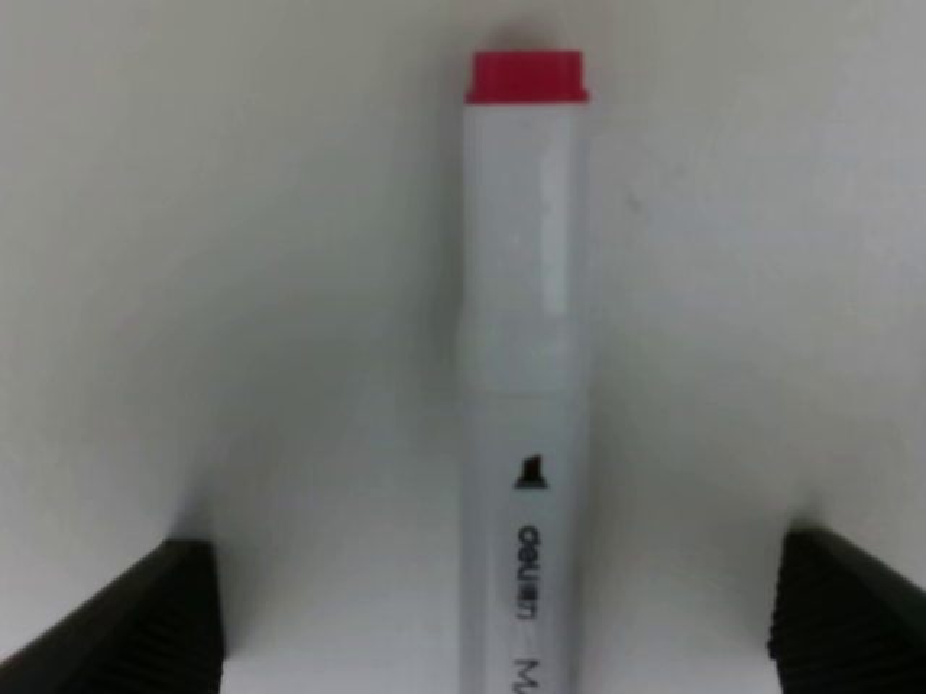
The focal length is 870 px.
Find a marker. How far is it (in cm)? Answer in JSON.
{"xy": [524, 360], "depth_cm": 9.8}
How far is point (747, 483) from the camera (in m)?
0.117
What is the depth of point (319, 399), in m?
0.113
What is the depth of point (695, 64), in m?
0.101
